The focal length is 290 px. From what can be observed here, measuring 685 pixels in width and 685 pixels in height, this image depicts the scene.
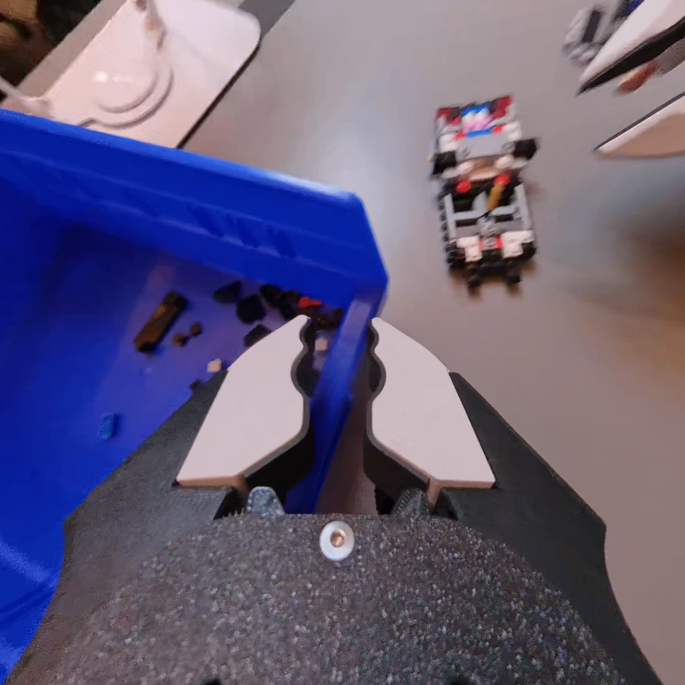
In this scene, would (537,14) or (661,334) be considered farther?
(537,14)

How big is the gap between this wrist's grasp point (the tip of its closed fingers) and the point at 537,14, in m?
0.302

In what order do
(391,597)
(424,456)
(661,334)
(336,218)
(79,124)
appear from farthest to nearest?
(79,124)
(661,334)
(336,218)
(424,456)
(391,597)

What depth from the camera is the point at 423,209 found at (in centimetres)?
20.9

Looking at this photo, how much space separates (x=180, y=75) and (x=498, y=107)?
275 millimetres

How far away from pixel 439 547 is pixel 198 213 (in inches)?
6.75

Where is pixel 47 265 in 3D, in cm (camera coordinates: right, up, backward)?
(-24.9, 6.5, -24.3)

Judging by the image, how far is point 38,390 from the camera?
22.1 centimetres

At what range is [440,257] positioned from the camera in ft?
0.659

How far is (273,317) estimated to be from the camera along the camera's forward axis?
0.679 ft

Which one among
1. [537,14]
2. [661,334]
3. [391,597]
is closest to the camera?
[391,597]

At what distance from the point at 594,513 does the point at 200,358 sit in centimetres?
26.0

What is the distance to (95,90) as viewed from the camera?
0.261 meters

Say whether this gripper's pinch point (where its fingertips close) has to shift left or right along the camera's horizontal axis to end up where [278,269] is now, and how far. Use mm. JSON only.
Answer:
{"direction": "left", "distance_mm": 39}

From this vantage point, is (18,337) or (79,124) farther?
(79,124)

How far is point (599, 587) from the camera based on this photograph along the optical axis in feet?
0.156

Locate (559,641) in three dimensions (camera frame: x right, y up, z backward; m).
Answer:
(0.030, -0.041, -0.039)

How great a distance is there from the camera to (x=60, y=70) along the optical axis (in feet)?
0.951

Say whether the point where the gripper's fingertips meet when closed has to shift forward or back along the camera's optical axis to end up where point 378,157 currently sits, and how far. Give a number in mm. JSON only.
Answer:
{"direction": "forward", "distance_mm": 79}

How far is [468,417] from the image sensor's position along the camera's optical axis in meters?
0.078

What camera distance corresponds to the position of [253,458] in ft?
0.217

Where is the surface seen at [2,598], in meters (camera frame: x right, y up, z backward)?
(-0.153, -0.115, -0.129)

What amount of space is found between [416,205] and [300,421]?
193 millimetres

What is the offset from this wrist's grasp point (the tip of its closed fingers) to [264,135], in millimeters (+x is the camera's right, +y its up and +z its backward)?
(-65, 164, -98)

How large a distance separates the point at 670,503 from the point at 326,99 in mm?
357

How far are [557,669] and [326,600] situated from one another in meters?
0.031

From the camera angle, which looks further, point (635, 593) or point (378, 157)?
point (378, 157)
